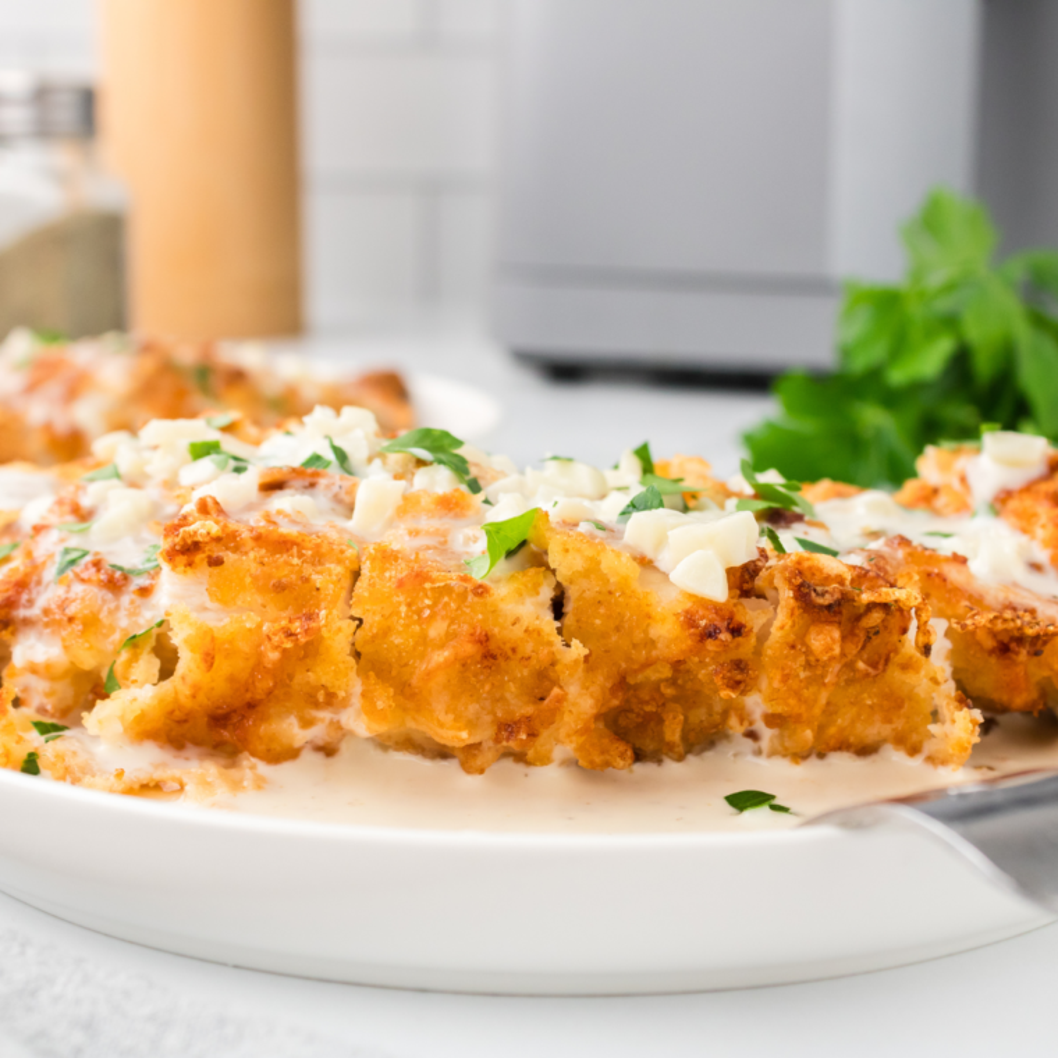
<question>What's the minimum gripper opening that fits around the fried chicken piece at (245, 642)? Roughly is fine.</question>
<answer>0.03 m</answer>
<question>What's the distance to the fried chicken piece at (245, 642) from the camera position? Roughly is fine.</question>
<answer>0.31 m</answer>
